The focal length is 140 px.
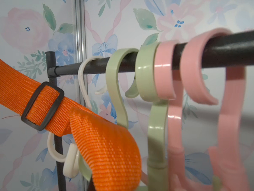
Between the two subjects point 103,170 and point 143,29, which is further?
point 143,29

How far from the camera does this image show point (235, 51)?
0.266 ft

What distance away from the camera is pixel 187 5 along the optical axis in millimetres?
326

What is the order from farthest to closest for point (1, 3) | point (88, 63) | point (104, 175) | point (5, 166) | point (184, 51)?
point (5, 166) → point (1, 3) → point (88, 63) → point (184, 51) → point (104, 175)

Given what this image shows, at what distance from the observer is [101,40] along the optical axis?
506 millimetres

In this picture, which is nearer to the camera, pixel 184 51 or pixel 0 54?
pixel 184 51

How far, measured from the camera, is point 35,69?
46.2cm

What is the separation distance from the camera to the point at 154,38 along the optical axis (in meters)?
0.379

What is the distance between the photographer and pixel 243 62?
0.082 meters

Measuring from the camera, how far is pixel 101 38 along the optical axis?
1.657 ft

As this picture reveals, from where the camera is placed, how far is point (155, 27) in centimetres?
37.5

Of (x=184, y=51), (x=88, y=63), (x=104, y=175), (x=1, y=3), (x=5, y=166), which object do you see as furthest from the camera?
(x=5, y=166)

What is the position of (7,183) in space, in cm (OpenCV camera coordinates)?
(-40.6, 28.1, 43.3)

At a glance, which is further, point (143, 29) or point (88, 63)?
point (143, 29)

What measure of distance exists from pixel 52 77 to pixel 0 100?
0.485ft

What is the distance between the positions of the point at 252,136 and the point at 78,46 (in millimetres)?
560

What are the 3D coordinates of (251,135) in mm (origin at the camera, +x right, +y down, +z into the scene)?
(208, 64, 282)

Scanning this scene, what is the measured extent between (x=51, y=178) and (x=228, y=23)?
0.708 m

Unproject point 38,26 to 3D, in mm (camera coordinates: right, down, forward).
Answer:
(-313, -227, 457)

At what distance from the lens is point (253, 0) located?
0.264m

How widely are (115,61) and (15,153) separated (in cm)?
54.5

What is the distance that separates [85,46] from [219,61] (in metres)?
0.561
